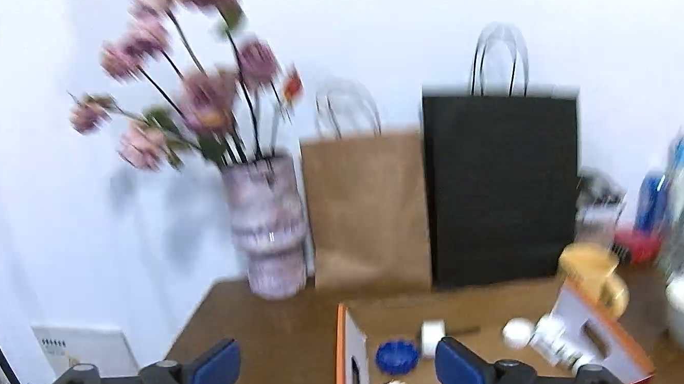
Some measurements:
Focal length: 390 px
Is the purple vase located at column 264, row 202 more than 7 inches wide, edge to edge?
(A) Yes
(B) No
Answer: (B)
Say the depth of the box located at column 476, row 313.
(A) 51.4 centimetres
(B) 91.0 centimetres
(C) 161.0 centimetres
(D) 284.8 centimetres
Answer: (A)
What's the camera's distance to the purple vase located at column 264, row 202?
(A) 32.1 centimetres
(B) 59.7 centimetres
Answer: (B)
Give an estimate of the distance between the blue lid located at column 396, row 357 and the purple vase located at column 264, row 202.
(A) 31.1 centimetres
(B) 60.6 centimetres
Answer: (A)
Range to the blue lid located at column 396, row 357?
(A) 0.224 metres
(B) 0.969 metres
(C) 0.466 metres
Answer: (C)
